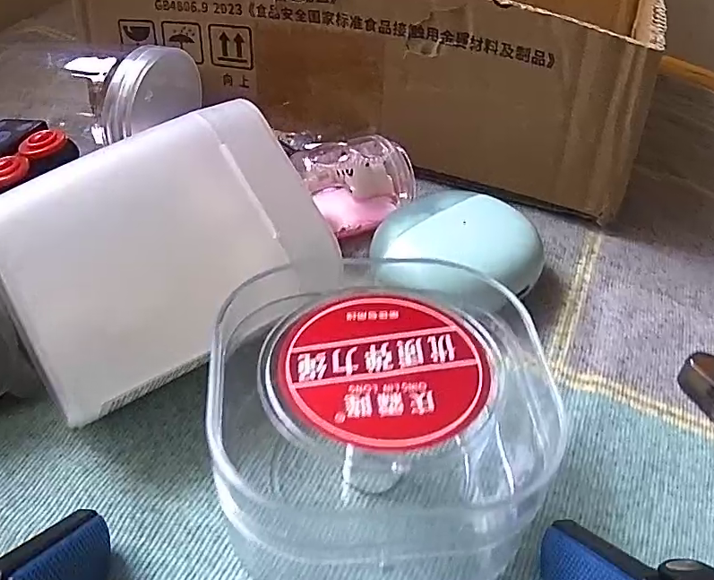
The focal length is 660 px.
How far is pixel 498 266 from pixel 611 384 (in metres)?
0.049

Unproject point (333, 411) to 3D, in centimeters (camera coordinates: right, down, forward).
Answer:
(-0.4, 2.3, 12.6)

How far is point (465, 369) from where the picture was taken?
136 mm

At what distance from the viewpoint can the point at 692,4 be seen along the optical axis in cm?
94.7

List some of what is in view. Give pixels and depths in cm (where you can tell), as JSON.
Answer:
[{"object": "mint case", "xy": [458, 246]}, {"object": "white frosted container", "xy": [153, 255], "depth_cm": 15.6}, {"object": "red round label", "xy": [386, 444], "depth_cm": 12.1}, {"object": "clear jar", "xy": [99, 85]}, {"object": "cardboard box", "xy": [395, 49], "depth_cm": 23.4}]

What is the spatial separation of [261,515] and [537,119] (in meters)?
0.173

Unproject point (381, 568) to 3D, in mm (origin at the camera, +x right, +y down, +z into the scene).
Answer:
(5, 56, 126)

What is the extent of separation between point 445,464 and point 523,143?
15.4 cm

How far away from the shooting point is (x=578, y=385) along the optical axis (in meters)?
0.188

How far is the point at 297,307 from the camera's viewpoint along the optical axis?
0.523 feet

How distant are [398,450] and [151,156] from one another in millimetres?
99

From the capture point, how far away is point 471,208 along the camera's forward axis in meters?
0.215

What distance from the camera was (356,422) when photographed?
4.89 inches

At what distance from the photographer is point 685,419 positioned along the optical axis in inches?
7.05

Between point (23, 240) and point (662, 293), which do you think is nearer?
point (23, 240)

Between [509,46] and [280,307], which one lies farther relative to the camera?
[509,46]

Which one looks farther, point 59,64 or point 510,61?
point 59,64

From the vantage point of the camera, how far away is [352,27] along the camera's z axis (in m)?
0.235
